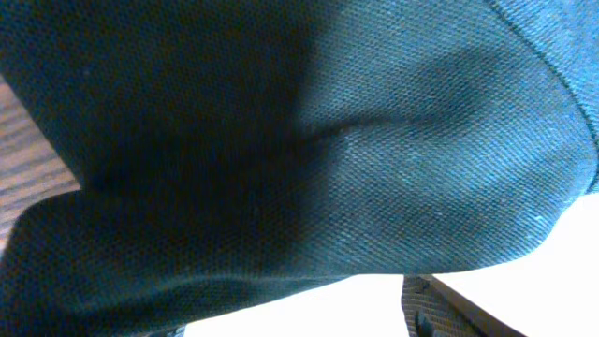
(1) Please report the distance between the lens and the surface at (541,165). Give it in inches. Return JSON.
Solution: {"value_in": 2.8}
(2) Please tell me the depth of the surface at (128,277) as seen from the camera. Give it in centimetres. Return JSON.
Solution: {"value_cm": 5.6}
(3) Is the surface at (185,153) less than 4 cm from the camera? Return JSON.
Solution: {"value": false}
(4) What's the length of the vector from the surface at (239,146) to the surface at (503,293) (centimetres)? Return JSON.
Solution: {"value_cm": 16.0}
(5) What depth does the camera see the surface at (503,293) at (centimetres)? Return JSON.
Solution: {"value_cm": 15.4}
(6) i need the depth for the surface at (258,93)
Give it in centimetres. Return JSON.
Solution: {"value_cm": 6.7}
